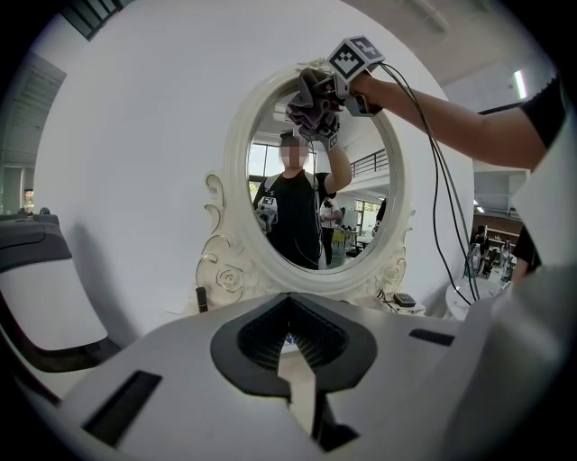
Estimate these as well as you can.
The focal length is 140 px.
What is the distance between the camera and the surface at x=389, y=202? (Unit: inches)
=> 15.5 in
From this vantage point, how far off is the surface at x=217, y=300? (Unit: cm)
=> 29.5 cm
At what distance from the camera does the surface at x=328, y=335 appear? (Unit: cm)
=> 6.2 cm
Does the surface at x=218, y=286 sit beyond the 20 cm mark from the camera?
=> yes
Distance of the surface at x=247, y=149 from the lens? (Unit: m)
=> 0.260 m
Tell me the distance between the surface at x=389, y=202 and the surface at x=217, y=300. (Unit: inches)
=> 23.3 in
